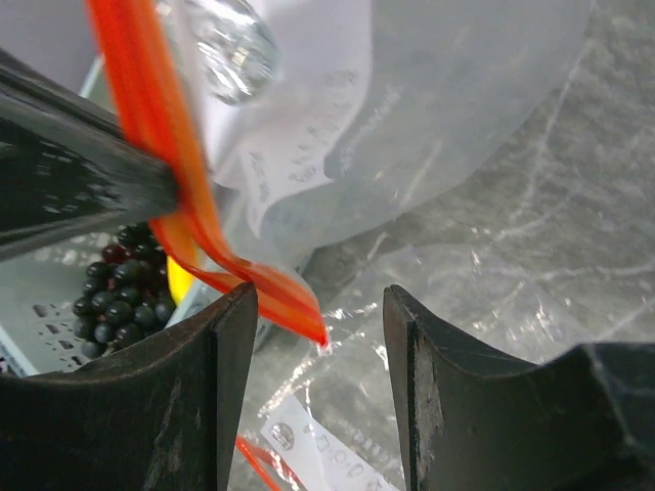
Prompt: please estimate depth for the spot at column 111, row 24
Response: 84 mm.

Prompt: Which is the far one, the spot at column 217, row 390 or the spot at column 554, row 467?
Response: The spot at column 217, row 390.

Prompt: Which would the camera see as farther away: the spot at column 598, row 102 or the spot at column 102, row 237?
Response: The spot at column 102, row 237.

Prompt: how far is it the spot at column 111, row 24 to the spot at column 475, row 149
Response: 334 mm.

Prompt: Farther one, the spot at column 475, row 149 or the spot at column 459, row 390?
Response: The spot at column 475, row 149.

